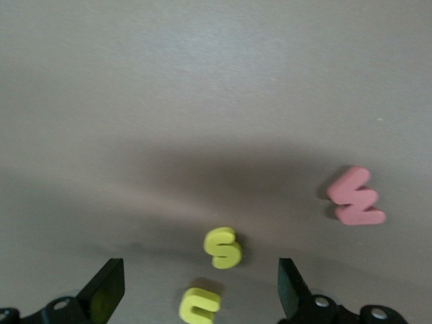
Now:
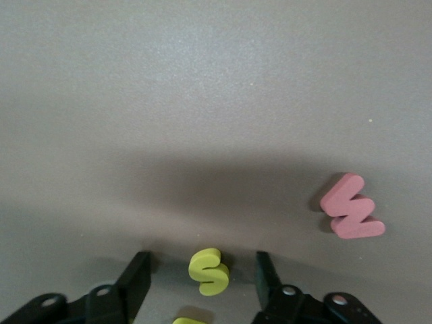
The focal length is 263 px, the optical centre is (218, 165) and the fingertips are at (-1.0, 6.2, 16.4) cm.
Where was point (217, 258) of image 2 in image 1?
[231, 236]
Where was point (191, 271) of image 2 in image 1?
[206, 246]
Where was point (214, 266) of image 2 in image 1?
[228, 243]
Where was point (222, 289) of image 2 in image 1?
[234, 264]
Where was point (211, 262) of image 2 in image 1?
[226, 239]
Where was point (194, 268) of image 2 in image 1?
[208, 243]
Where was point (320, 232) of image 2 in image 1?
[325, 218]
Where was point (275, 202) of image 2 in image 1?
[286, 189]
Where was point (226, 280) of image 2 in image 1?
[238, 256]
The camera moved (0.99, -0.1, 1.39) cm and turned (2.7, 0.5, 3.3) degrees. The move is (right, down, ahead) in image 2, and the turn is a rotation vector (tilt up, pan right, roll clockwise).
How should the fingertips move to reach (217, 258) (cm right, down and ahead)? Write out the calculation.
Match in image 1: (231, 236)
Lens distortion: small
With the camera's turn undone = (231, 236) rotated by (-2.7, -0.5, -3.3) degrees = (233, 249)
Parallax in x = 233 - 217 = 16 px
Pixels from centre = 233 - 218 = 15 px
Depth = (focal length · move right - pixels from centre · move ahead) / parallax = (263 · 0.99 - 15 · 1.39) / 16 = (260.37 - 20.85) / 16 = 239.52 / 16 = 15.0 cm
Right of the camera = (x - centre x) · depth / focal length = (217 - 218) · 15.0 / 263 = -0.1 cm
Down from the camera = (y - centre y) · depth / focal length = (258 - 165) · 15.0 / 263 = 5.3 cm
Offset = (right, down, depth) - fingertips = (-0.1, 5.3, 15.0) - (-1.0, 6.2, 16.4) = (0.9, -0.9, -1.4) cm
Between the fingers? maybe
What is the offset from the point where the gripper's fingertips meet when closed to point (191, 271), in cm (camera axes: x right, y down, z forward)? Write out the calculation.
Match in image 1: (206, 246)
Lens distortion: small
With the camera's turn undone = (206, 246) rotated by (-2.7, -0.5, -3.3) degrees = (209, 260)
Parallax in x = 209 - 191 = 18 px
Pixels from centre = 209 - 218 = -9 px
Depth = (focal length · move right - pixels from centre · move ahead) / parallax = (263 · 0.99 - (-9) · 1.39) / 18 = (260.37 - (-12.51)) / 18 = 272.88 / 18 = 15.2 cm
Right of the camera = (x - centre x) · depth / focal length = (191 - 218) · 15.2 / 263 = -1.6 cm
Down from the camera = (y - centre y) · depth / focal length = (271 - 165) · 15.2 / 263 = 6.1 cm
Offset = (right, down, depth) - fingertips = (-1.6, 6.1, 15.2) - (-1.0, 6.2, 16.4) = (-0.6, -0.1, -1.2) cm
Between the fingers? yes
